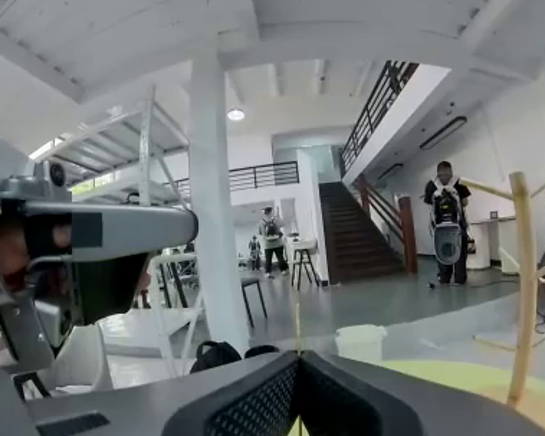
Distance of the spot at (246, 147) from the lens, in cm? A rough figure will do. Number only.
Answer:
610
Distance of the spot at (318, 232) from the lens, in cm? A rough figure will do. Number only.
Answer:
320
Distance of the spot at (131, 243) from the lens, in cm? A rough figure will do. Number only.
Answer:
12
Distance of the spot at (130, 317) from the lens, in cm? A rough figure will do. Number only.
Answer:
144
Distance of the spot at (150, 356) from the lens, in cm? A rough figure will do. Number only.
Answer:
161
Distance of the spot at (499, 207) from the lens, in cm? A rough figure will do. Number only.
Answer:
225
